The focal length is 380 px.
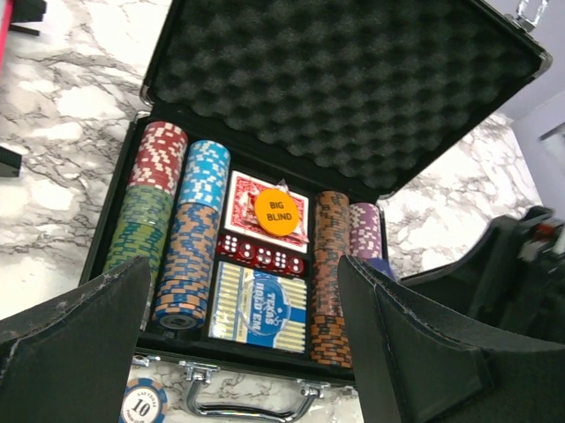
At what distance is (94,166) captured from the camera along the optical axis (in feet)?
1.087

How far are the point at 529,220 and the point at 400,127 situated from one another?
19.6cm

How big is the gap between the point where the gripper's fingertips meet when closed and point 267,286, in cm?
20.0

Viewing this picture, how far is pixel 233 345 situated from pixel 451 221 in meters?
0.422

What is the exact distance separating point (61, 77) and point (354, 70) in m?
0.271

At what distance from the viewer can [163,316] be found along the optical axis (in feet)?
0.915

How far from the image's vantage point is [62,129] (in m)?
0.329

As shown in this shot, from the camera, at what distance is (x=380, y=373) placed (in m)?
0.101

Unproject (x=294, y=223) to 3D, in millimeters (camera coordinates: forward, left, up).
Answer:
(379, -11, -12)

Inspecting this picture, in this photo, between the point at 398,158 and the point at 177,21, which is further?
the point at 398,158

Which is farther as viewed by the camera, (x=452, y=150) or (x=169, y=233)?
(x=452, y=150)

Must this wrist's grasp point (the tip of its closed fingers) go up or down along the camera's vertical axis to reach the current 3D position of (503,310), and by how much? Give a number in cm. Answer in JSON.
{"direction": "down", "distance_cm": 3.2}

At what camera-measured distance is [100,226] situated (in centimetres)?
28.1

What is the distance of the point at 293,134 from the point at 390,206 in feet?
0.679

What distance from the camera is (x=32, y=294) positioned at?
26.8cm

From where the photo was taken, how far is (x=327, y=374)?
32.8 centimetres

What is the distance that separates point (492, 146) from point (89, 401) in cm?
84.9

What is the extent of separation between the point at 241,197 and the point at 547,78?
2.496ft

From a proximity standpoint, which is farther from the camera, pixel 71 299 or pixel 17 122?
pixel 17 122

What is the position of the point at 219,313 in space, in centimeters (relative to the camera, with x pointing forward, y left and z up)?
(30.9, 5.2, -8.3)

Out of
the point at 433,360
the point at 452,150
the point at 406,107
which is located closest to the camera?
the point at 433,360

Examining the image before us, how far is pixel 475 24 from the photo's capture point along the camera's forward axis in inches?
12.21

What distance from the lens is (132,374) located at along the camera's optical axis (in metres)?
0.282

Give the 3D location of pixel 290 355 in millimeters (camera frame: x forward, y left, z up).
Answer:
(328, -6, -124)

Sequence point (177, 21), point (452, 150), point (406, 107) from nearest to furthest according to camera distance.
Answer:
point (177, 21) < point (406, 107) < point (452, 150)

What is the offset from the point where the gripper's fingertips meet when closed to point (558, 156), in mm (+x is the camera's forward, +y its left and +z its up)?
(53, -156, 49)

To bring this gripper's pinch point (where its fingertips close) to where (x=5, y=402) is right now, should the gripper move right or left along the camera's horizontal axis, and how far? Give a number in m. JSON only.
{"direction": "left", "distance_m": 0.031}
